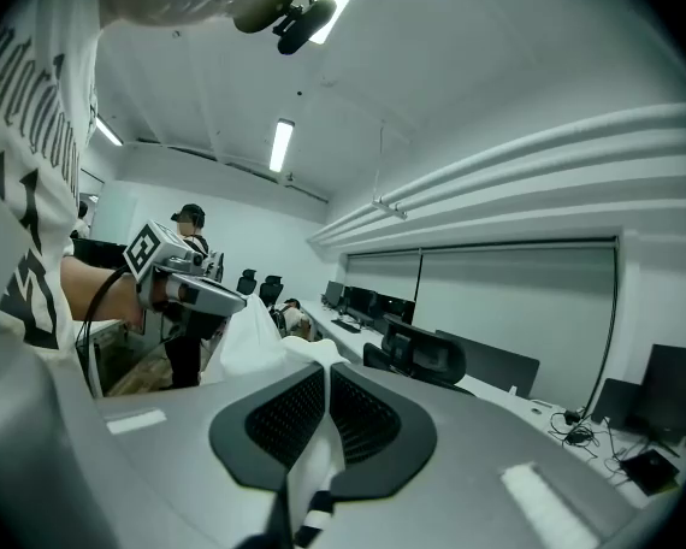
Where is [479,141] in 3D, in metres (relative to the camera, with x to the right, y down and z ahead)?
(1.165, -1.120, 1.145)

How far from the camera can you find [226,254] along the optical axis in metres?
3.074

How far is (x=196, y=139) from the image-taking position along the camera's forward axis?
2.282 m

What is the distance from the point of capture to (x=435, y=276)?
1.761 meters

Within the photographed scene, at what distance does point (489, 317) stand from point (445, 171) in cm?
113.2

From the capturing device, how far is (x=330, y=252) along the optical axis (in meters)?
3.767

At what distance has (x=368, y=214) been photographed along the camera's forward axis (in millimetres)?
2100

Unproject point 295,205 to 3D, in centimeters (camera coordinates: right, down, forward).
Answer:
(-102.9, -152.3, 376.7)

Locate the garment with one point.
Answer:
(248,336)

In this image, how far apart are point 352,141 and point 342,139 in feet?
0.456

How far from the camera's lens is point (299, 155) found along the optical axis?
107.70 inches

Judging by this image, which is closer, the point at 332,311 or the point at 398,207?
the point at 398,207

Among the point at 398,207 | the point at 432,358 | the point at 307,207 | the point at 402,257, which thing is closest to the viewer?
the point at 432,358

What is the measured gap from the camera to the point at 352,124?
1.936 m

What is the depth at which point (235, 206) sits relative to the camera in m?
3.153

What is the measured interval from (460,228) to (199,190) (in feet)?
13.900

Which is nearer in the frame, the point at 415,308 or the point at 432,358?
the point at 432,358

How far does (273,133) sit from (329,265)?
2.537m
